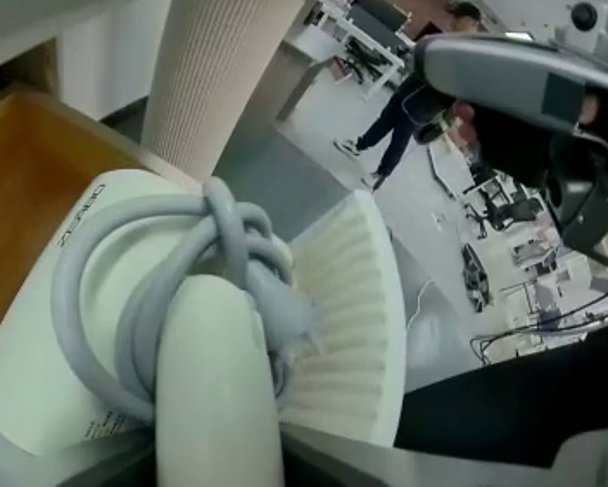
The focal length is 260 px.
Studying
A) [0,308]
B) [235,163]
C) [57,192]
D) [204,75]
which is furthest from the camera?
[235,163]

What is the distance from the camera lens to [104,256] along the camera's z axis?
73mm

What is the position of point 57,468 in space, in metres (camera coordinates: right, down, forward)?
(-0.062, 0.060, 0.031)

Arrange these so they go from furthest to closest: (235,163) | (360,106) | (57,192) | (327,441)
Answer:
1. (360,106)
2. (235,163)
3. (57,192)
4. (327,441)

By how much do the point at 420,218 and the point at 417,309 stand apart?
39.19 inches

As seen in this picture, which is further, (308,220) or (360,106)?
(360,106)

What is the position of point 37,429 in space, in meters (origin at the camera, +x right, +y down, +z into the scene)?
(-0.085, 0.061, 0.041)

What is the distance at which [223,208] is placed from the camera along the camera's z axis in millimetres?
95

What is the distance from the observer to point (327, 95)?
267.4 cm

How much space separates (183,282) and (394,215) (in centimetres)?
241.6

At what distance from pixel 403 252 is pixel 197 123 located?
6.343 ft

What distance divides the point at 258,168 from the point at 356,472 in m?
1.35

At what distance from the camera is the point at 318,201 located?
1.51 meters

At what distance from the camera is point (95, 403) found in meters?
0.06

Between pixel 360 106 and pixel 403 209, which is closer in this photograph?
pixel 403 209

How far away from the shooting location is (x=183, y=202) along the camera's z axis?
91mm

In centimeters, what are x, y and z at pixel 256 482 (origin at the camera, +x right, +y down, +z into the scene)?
(-0.8, 6.4, 5.3)

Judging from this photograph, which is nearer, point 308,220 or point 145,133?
point 145,133

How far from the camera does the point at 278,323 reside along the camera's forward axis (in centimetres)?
10.1

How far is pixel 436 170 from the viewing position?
3.69m

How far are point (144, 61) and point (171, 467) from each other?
3.946 ft

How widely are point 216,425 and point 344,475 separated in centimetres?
4.0

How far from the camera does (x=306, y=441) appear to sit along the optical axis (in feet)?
0.24
